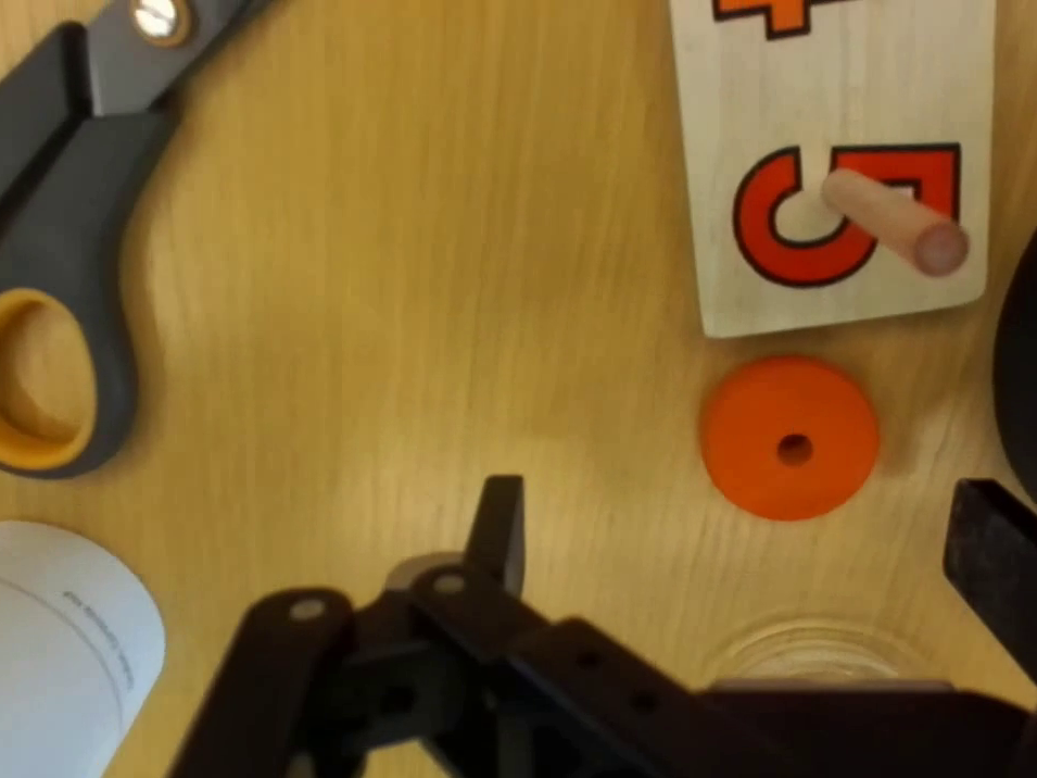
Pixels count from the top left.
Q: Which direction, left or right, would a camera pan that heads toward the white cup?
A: Left.
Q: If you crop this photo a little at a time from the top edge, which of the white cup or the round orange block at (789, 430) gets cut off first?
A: The round orange block.
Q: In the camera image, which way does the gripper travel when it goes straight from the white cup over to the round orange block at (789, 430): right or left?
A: Right.
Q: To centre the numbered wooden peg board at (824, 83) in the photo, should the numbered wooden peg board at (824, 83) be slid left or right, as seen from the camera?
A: Left.
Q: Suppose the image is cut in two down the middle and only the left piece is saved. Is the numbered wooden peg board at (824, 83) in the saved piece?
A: No.
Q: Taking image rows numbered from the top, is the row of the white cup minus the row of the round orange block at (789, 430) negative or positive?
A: Positive.
